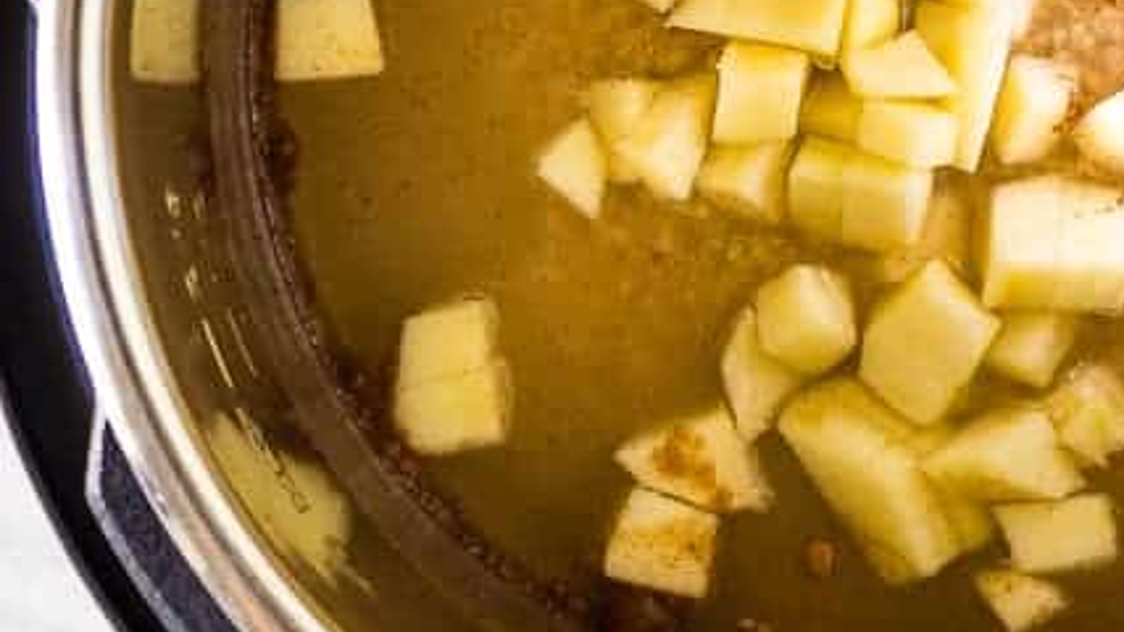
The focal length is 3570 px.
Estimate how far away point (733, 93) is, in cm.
55.9
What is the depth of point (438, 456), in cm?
56.3
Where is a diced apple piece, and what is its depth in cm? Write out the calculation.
Pixel: (869, 477)
Edges: (809, 385), (935, 572)
Size in pixels = sqrt((935 - 809)^2 + (572 - 385)^2) = 225 px
Real size: about 3.5 cm
Depth = focal length * real size / size in pixels = 3570 * 3.5 / 225 = 55.5 cm
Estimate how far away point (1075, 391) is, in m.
0.566
